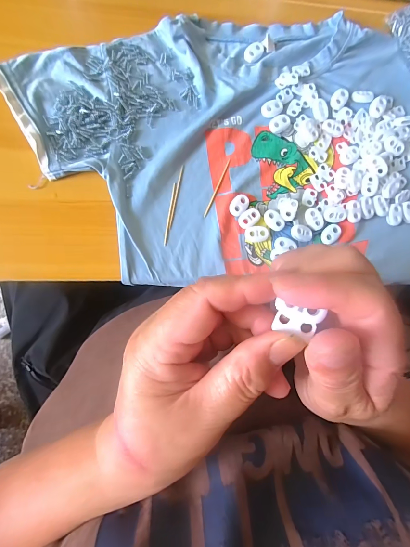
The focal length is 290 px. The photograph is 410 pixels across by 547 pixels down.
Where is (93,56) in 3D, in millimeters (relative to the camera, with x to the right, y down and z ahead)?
(-105, -205, 276)

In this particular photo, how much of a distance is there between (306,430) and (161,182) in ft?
0.744

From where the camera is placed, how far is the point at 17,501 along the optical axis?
171 millimetres

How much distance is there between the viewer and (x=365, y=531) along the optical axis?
0.140 metres

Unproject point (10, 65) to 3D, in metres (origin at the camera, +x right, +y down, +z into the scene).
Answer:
(-0.174, -0.187, 0.263)

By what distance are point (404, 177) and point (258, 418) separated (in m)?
0.285

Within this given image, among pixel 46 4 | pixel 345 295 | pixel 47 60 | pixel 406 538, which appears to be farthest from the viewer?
pixel 46 4

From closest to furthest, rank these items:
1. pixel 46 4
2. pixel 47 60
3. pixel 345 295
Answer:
pixel 345 295
pixel 47 60
pixel 46 4

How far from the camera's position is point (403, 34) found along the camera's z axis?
31.0cm

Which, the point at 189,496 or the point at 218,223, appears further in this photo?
the point at 218,223

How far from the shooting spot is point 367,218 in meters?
0.290

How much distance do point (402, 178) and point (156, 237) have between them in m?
0.257

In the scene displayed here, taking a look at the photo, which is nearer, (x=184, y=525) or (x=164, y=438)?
(x=164, y=438)

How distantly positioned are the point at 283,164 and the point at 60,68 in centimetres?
22.8

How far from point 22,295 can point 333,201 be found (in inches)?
13.38

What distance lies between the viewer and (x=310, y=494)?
0.161 m

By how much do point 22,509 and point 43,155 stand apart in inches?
10.23

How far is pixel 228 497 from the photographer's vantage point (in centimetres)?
14.9

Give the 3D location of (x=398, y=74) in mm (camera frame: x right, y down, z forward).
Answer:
(210, -216, 318)

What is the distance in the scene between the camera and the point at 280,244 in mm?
277

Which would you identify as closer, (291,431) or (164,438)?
(164,438)

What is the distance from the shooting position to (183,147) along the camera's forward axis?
10.75 inches

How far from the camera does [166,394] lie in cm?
12.8
